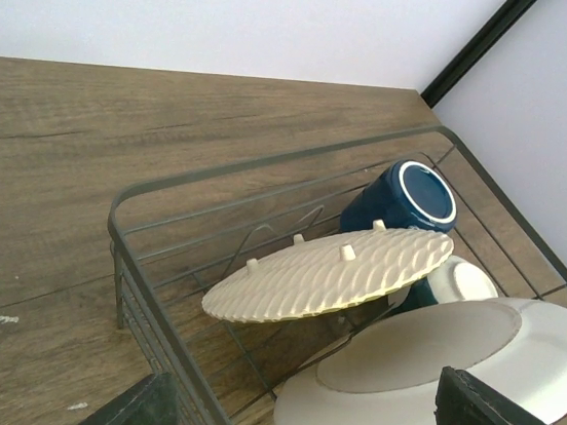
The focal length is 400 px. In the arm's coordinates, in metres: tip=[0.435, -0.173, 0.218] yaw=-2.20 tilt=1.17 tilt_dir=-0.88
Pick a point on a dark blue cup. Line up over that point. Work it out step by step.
Dark blue cup: at (409, 195)
Where the gripper would land: below the image
Offset right in the image ≈ 0.160 m
Offset up in the image ≈ 0.229 m
Image right, in the arm's axes = (cos(yaw), sin(yaw)) = (cos(-2.20), sin(-2.20)) = (-0.589, -0.808)
Image up, in the arm's axes = (-sin(yaw), cos(yaw)) = (0.808, -0.589)
Move = offset right × image right + offset up × image up = 0.160 × (-0.589, -0.808) + 0.229 × (0.808, -0.589) = (0.091, -0.264) m
Goal = tip + move = (0.435, -0.173) + (0.091, -0.264) = (0.526, -0.437) m
Length of the move = √(0.091² + (-0.264)²) = 0.279 m
Already lined up (within 0.02 m)? 0.279 ≥ 0.02, so no
